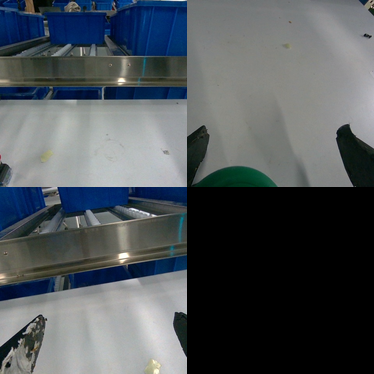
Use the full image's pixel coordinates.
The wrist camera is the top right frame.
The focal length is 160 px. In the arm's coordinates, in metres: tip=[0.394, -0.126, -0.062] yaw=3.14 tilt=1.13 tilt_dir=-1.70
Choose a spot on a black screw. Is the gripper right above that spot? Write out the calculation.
Black screw: pixel (367, 35)
Where the gripper would land: (256, 146)
Error right in the image ≈ 0.217 m
Error up in the image ≈ 0.230 m
Image right, in the arm's axes = (cos(yaw), sin(yaw)) = (cos(3.14), sin(3.14)) = (-1.000, 0.002)
Image up, in the arm's axes = (-sin(yaw), cos(yaw)) = (-0.002, -1.000)
Move = error right × image right + error up × image up = 0.217 × (-1.000, 0.002) + 0.230 × (-0.002, -1.000) = (-0.217, -0.230) m
Target = tip + move = (0.394, -0.126) + (-0.217, -0.230) = (0.177, -0.356) m
Distance to move = √((-0.217)² + (-0.230)²) = 0.316 m
Lined up (within 0.02 m)? 0.316 ≥ 0.02, so no
